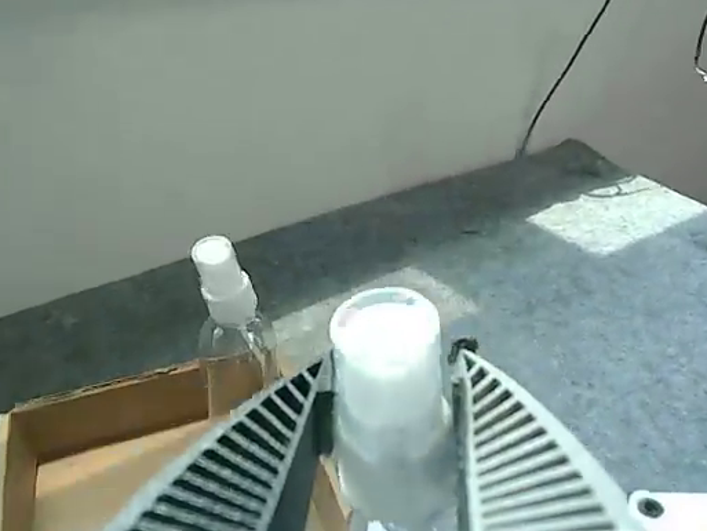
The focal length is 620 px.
1. depth of pixel 547,504
A rough figure will do.
0.09 m
2. What's the camera's distance to pixel 385,178? A rough figure will do.
0.59 m
3. Measured from the camera, is pixel 474,506 farther than pixel 693,490?
No
4. Who is nearer to the camera, pixel 17,181 or pixel 467,251?
Pixel 17,181
5. Tell me how far into the scene pixel 225,337 sits, measured from the camera. A rough figure will do.
0.32 m
